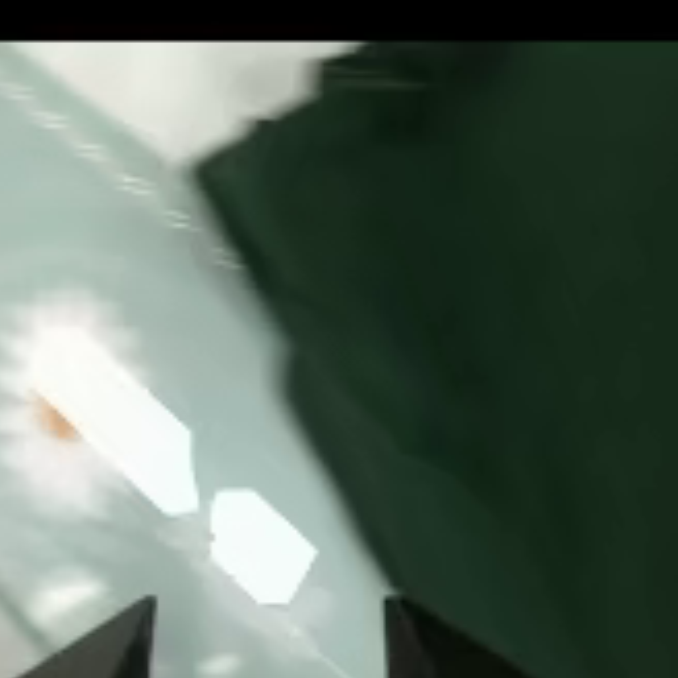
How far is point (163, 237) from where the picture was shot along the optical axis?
0.43 m

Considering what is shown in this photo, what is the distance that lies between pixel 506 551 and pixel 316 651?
0.10 m

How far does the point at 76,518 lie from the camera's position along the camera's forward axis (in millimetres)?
491

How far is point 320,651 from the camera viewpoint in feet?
1.33

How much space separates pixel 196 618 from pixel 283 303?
0.547 ft

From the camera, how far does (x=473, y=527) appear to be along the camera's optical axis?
36.6 cm

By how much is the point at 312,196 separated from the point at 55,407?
0.20 metres

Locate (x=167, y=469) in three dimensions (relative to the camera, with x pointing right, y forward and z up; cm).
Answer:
(-8.3, 45.0, -6.3)

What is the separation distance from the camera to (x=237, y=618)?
0.43 meters

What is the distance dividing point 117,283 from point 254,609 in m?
0.17

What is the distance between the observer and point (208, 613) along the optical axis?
1.457 ft

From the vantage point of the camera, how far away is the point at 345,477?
15.31 inches

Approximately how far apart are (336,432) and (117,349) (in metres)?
0.13

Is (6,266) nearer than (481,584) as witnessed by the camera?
No

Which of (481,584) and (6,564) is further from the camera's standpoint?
(6,564)

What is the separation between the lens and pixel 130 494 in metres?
0.47

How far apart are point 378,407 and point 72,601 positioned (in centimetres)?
22.5

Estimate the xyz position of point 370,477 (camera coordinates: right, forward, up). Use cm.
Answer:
(1.3, 38.2, -5.6)

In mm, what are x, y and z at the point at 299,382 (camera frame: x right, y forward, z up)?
(-16, 397, -18)

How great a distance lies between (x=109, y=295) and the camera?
46.1 cm
